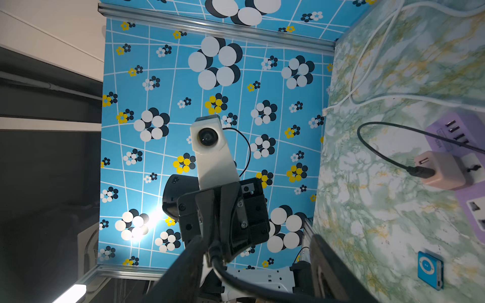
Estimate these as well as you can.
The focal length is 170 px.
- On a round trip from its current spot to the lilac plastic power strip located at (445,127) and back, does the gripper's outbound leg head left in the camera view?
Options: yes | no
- no
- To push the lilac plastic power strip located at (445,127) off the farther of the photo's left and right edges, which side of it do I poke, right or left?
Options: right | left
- right
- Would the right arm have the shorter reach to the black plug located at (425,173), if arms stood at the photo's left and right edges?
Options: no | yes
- yes
